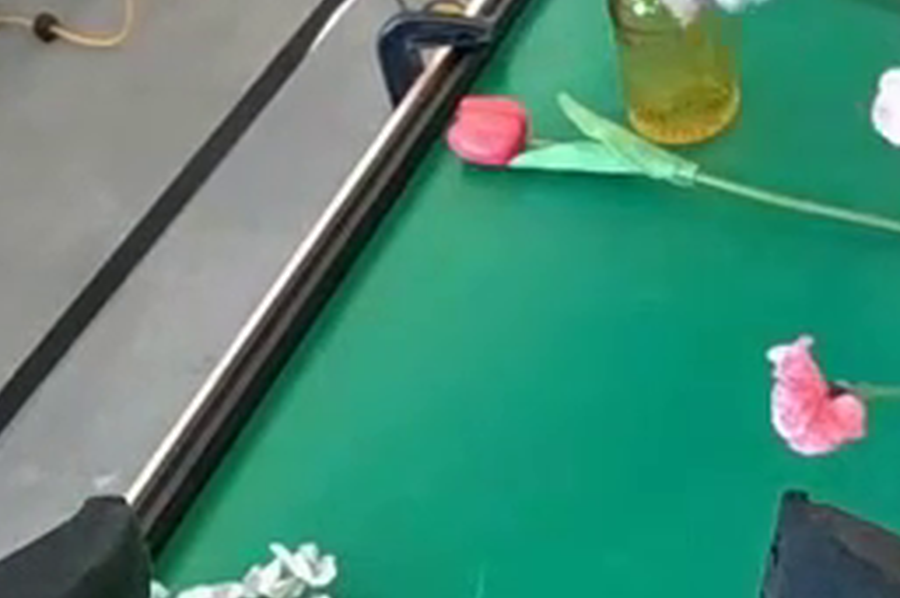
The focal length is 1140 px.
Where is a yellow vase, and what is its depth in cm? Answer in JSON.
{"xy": [667, 47], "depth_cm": 60.1}
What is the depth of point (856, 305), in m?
0.541
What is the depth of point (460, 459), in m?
0.558
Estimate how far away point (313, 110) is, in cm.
218.1
